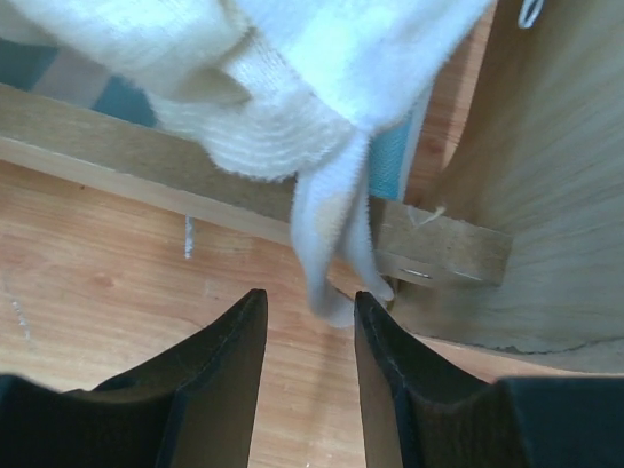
Prompt: point (172,269) or point (376,342) nearer to camera
Reply in plain English.
Response: In the comparison between point (172,269) and point (376,342), the closer to the camera is point (376,342).

Prompt: Please report the distance between the lens and point (69,302). Reply in plain English.
Response: The range from the camera to point (69,302) is 22.0cm.

Prompt: distance from camera to point (369,370)? Reply in plain English.
Response: In camera coordinates, point (369,370) has a depth of 9.7cm.

Prompt: Distance of point (194,236) from the lens? Reply in plain English.
Response: The z-distance from the camera to point (194,236) is 22.7cm.

Prompt: What's the depth of point (69,262) in this frame? Reply in plain English.
Response: The estimated depth of point (69,262) from the camera is 22.3cm.

Prompt: How far away from the viewer does point (40,152) sit? Reply in plain English.
Response: The estimated depth of point (40,152) from the camera is 11.1cm.

